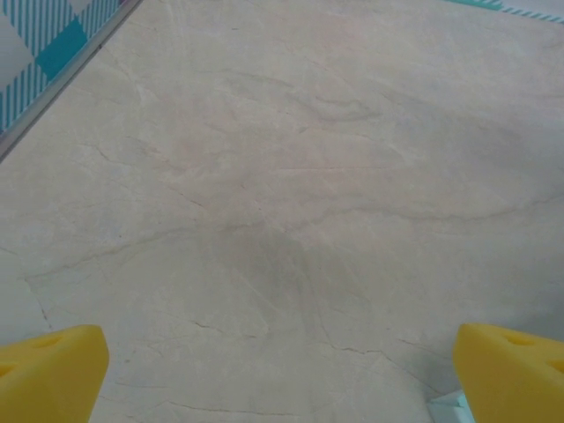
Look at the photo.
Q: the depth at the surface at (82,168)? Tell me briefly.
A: 0.318 m.
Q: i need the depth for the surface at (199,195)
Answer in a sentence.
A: The depth is 0.307 m.
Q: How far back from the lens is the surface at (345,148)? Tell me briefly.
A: 0.337 m.
